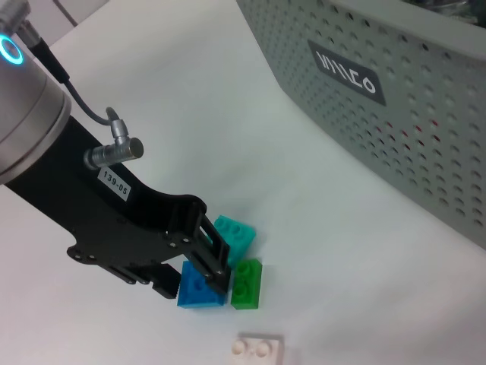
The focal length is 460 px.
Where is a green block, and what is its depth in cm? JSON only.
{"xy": [247, 284], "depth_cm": 29.8}
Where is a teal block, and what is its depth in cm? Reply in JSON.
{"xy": [234, 236], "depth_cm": 32.3}
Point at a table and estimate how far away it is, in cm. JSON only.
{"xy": [153, 91], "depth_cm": 48.9}
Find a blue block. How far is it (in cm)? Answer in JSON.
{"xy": [199, 287], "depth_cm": 30.7}
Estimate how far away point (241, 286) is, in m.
0.298
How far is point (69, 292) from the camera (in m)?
0.373
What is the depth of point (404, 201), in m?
0.293
